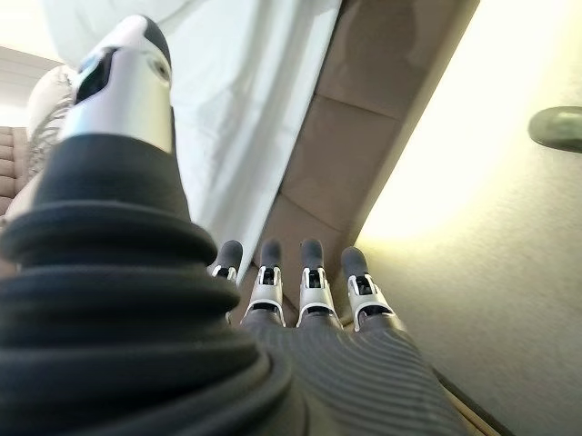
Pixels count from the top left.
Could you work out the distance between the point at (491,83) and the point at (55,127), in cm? It comes to 126.2 centimetres.
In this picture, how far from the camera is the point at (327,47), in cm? Looks like 52.8 centimetres.
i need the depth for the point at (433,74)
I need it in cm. Close to 45.4 centimetres.
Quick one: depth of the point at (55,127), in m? 1.039 metres.
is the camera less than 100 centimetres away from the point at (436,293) Yes.
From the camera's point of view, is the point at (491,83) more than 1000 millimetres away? No.
